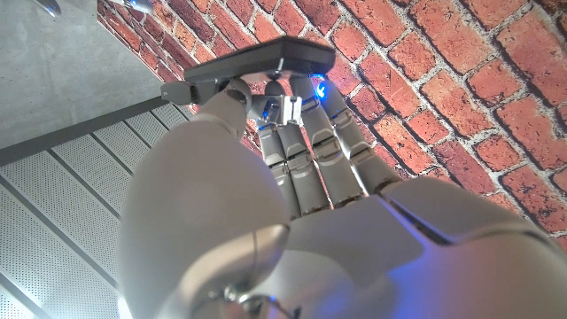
The distance between the lens and point 299,148 is 13.6 cm.
The distance between the lens and the stapler at 257,68 is 11.1 cm.
The distance between the lens and point 45,149 is 102.7 cm.
The distance between the lens and point 458,108 is 46.8 cm.
The distance between the lens and point 514,197 is 50.3 cm.
